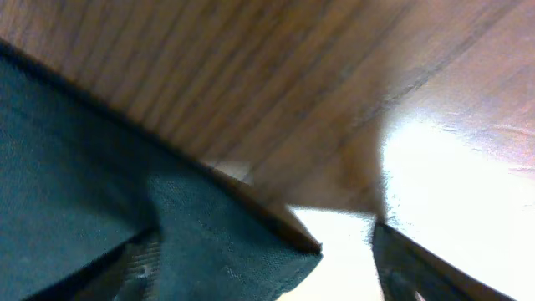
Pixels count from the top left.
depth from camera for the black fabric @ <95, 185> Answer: 9.4 cm
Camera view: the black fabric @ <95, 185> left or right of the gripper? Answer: left
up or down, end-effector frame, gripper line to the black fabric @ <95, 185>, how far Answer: 2.1 cm up
